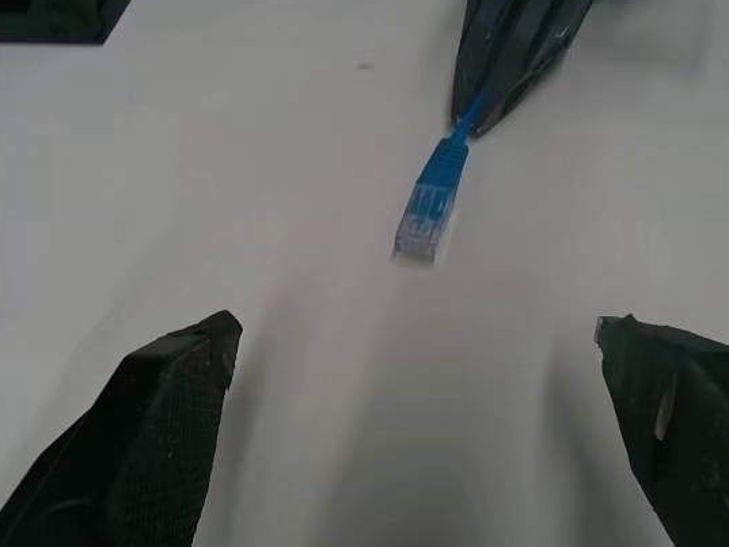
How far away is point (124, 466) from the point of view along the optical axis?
0.198 ft

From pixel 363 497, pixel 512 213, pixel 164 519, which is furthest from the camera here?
pixel 512 213

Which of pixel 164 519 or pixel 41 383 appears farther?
pixel 41 383

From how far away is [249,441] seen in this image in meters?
0.12

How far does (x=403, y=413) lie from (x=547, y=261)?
0.178 ft

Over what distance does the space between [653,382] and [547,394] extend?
0.04 m

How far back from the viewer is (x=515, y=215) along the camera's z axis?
146 millimetres

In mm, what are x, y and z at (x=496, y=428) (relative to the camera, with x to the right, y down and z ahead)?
(29, 34, 117)

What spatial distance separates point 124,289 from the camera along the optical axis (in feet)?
0.48

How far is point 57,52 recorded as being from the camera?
0.22m

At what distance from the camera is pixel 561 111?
16.2 centimetres

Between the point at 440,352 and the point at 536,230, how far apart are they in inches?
1.72

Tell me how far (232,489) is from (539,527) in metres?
0.07

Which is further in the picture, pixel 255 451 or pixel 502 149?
pixel 502 149

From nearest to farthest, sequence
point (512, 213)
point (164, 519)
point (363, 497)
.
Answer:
point (164, 519) → point (363, 497) → point (512, 213)

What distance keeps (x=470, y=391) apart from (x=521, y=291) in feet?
0.10

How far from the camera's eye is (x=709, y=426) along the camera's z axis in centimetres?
6.6

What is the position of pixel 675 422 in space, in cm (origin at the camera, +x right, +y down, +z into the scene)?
(4.4, 2.1, 7.3)

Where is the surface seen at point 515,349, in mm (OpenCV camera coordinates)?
(36, 18, 126)

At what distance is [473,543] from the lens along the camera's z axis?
0.10 meters

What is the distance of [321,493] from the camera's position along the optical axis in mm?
114

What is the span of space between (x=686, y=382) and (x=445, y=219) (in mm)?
86

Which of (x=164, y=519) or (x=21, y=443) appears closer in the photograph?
(x=164, y=519)
